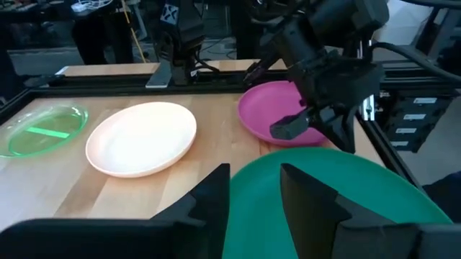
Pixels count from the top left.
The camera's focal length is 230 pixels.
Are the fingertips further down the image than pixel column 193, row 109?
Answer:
Yes.
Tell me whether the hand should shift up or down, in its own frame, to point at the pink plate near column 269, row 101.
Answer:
Go down.
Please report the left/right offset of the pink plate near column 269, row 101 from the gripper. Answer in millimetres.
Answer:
Estimate: 64 mm to the right.
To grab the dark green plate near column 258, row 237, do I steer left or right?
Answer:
That's right.
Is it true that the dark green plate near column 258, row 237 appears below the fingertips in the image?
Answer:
Yes.
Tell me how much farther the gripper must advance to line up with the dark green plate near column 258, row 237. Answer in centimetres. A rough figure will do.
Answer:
Estimated 12 cm.
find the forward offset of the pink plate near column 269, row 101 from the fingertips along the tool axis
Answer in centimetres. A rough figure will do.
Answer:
Still 37 cm.
